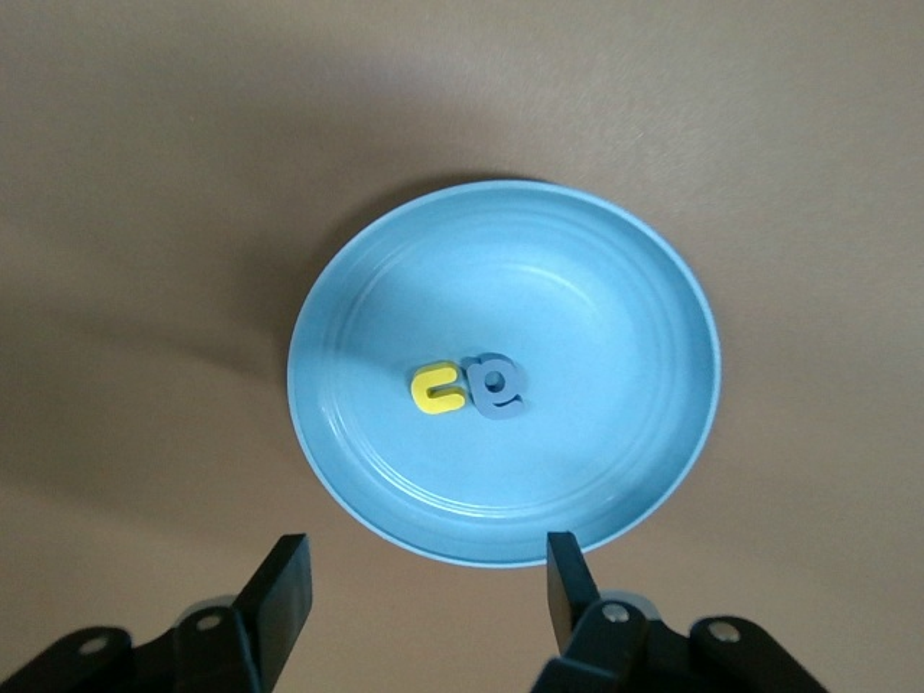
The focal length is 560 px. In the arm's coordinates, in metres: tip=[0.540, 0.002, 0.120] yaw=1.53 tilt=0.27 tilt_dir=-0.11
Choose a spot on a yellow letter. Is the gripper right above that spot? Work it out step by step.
Yellow letter: at (441, 374)
Spot straight below the gripper: (444, 383)
Offset right in the picture ≈ -0.001 m
Offset up in the picture ≈ 0.005 m
Picture right, in the arm's axes = (cos(yaw), sin(yaw)) = (cos(1.53), sin(1.53)) = (0.041, 0.999)
Picture up, in the arm's axes = (-sin(yaw), cos(yaw)) = (-0.999, 0.041)
Move = offset right * picture right + offset up * picture up = -0.001 * (0.041, 0.999) + 0.005 * (-0.999, 0.041) = (-0.005, -0.001) m
New position = tip + move = (0.540, 0.002) + (-0.005, -0.001) = (0.535, 0.001) m
Distance to move = sqrt((-0.005)^2 + (-0.001)^2) = 0.005 m
Lined up (within 0.02 m)? 0.005 < 0.02, so yes
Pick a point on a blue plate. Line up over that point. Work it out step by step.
Blue plate: at (540, 275)
Spot straight below the gripper: (444, 383)
Offset right in the picture ≈ 0.045 m
Offset up in the picture ≈ 0.052 m
Picture right, in the arm's axes = (cos(yaw), sin(yaw)) = (cos(1.53), sin(1.53)) = (0.041, 0.999)
Picture up, in the arm's axes = (-sin(yaw), cos(yaw)) = (-0.999, 0.041)
Move = offset right * picture right + offset up * picture up = 0.045 * (0.041, 0.999) + 0.052 * (-0.999, 0.041) = (-0.050, 0.047) m
New position = tip + move = (0.540, 0.002) + (-0.050, 0.047) = (0.490, 0.049) m
Distance to move = sqrt((-0.050)^2 + 0.047^2) = 0.069 m
Already lined up (within 0.02 m)? 0.069 >= 0.02, so no
